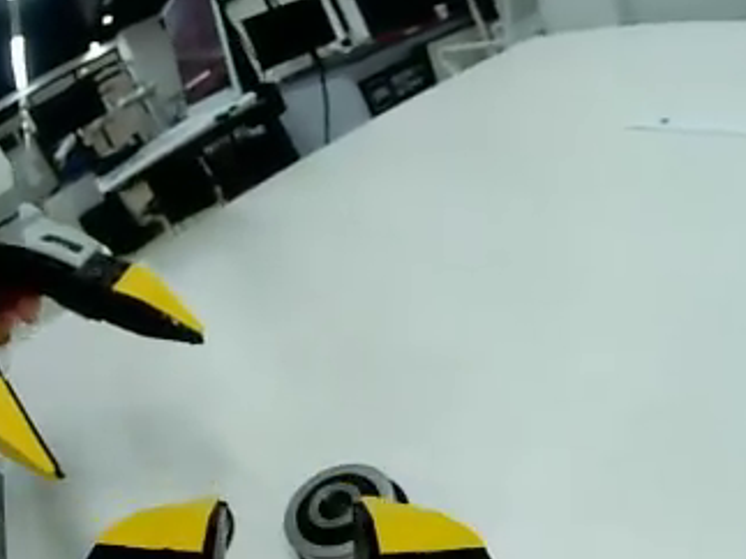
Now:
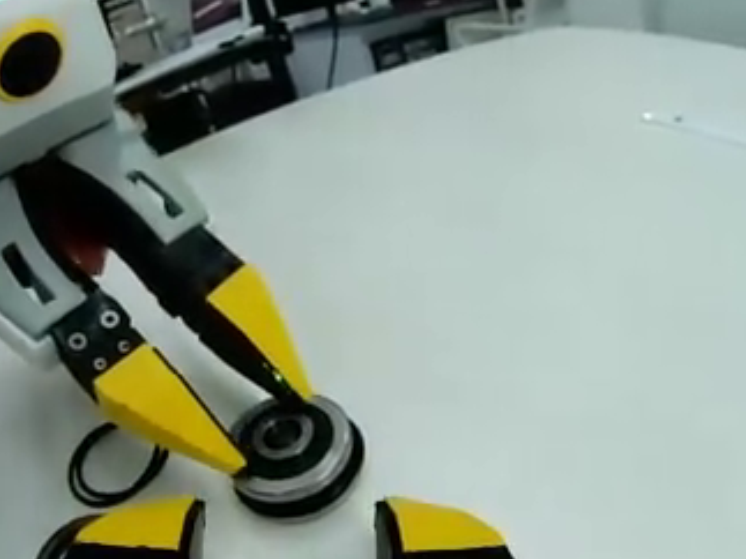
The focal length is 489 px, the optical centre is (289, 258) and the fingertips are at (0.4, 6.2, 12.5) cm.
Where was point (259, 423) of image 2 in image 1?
[314, 497]
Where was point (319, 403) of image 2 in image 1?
[363, 471]
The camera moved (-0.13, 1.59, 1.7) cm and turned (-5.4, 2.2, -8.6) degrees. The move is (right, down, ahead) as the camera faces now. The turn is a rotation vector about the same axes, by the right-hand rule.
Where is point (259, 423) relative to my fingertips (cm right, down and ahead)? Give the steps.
Same point in image 1: (314, 497)
Lens distortion: too large to triangulate
Depth ≈ 15.0 cm
Right of the camera ≈ -0.9 cm
Down from the camera ≈ 5.3 cm
From the fingertips = (right, down, depth) − fingertips = (-0.9, 5.3, 15.0) − (0.4, 6.2, 12.5) = (-1.3, -0.9, 2.5) cm
Would closing now pinch that exact spot? no
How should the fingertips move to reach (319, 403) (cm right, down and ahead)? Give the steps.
Same point in image 1: (363, 471)
Lens distortion: too large to triangulate
Depth ≈ 15.2 cm
Right of the camera = (x − centre x) × depth / focal length = (319 − 289) × 15.2 / 489 = 0.9 cm
Down from the camera = (y − centre y) × depth / focal length = (403 − 258) × 15.2 / 489 = 4.5 cm
From the fingertips = (right, down, depth) − fingertips = (0.9, 4.5, 15.2) − (0.4, 6.2, 12.5) = (0.5, -1.7, 2.7) cm
Would closing now pinch that exact spot? no
